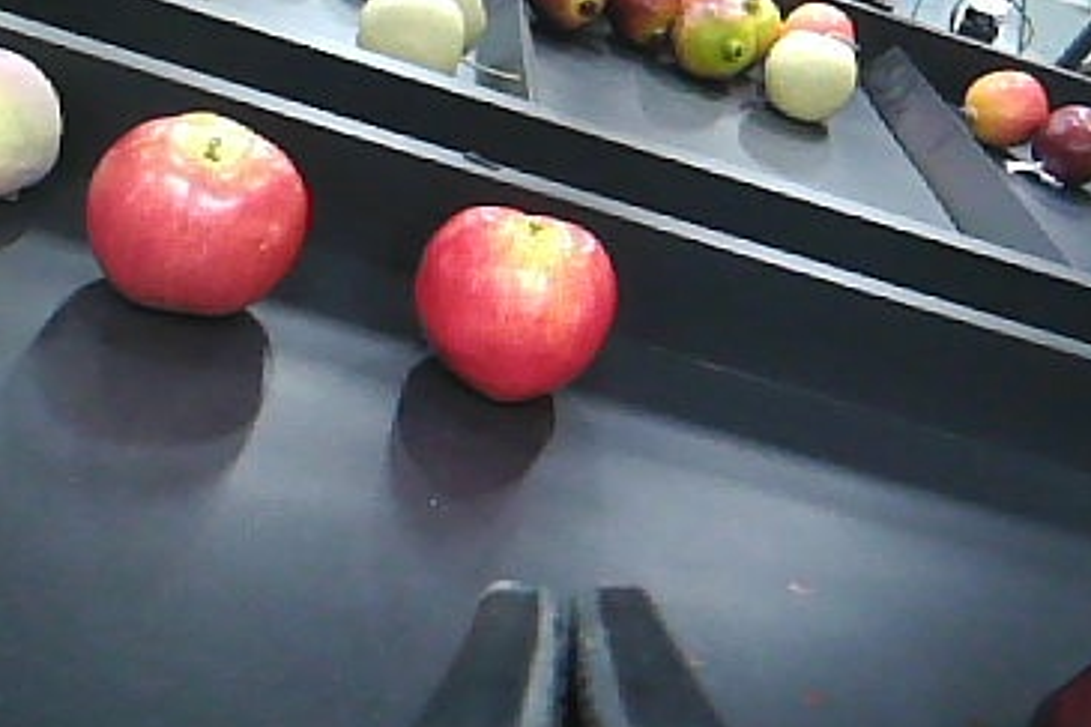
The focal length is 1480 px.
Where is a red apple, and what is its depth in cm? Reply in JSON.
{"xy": [195, 201], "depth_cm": 66.1}
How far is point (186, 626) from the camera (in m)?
0.518
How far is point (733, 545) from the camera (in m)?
0.680
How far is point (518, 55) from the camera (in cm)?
111.9
